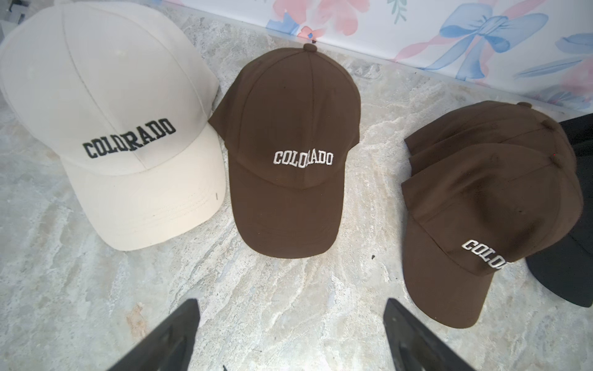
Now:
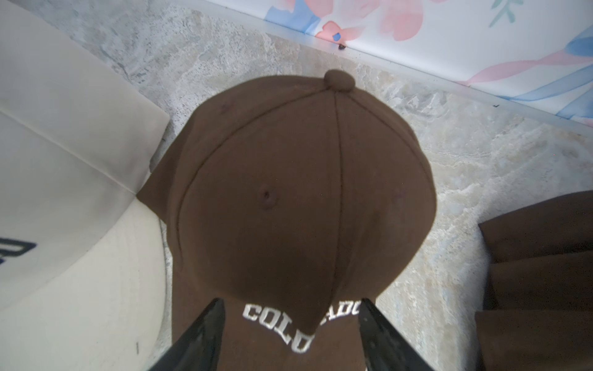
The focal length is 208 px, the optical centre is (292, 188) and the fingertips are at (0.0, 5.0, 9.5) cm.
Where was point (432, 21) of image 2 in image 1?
[363, 22]
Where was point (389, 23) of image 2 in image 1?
[339, 25]
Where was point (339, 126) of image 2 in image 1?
[311, 64]
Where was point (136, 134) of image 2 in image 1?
[208, 87]
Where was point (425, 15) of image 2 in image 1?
[358, 19]
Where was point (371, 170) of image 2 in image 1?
[325, 79]
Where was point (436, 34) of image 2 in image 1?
[367, 30]
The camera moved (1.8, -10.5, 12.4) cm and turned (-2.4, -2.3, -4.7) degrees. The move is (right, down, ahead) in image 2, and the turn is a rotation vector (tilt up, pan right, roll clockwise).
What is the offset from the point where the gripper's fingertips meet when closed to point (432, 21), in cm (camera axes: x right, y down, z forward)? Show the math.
Same point in image 1: (363, 22)
Lens distortion: small, but non-square pixels can throw off triangulation
Depth ≈ 18.6 cm
Right of the camera ≈ 12.6 cm
Down from the camera ≈ -14.0 cm
From the fingertips = (right, down, depth) - fingertips = (12.6, -14.0, 18.6) - (0.0, 5.0, 9.5) = (12.6, -19.0, 9.1) cm
Between the fingers? no
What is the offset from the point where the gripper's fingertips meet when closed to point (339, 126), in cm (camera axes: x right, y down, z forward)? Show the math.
Same point in image 1: (311, 64)
Lens distortion: small, but non-square pixels can throw off triangulation
Depth ≈ 9.1 cm
Right of the camera ≈ 2.1 cm
Down from the camera ≈ -2.5 cm
From the fingertips = (right, down, depth) - fingertips = (2.1, -2.5, 9.1) - (0.0, 5.0, 9.5) = (2.1, -7.5, -0.4) cm
Between the fingers? no
